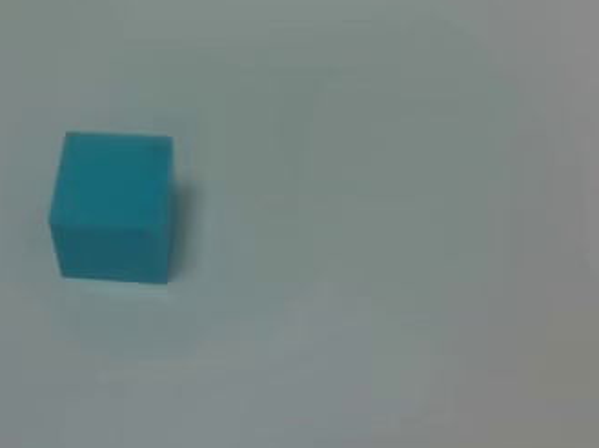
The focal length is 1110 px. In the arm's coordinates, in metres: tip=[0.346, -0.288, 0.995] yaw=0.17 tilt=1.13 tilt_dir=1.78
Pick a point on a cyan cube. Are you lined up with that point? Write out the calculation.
Cyan cube: at (113, 206)
Going straight down, the gripper lands: below the picture
Gap right in the picture ≈ -0.021 m
Gap up in the picture ≈ 0.181 m
Picture right, in the arm's axes = (cos(yaw), sin(yaw)) = (cos(0.17), sin(0.17)) = (0.986, 0.169)
Picture up, in the arm's axes = (-sin(yaw), cos(yaw)) = (-0.169, 0.986)
Move = gap right × picture right + gap up × picture up = -0.021 × (0.986, 0.169) + 0.181 × (-0.169, 0.986) = (-0.051, 0.175) m
New position = tip + move = (0.346, -0.288) + (-0.051, 0.175) = (0.295, -0.113) m
Distance to move = √((-0.051)² + 0.175²) = 0.182 m
Lined up (within 0.02 m)? 0.182 ≥ 0.02, so no
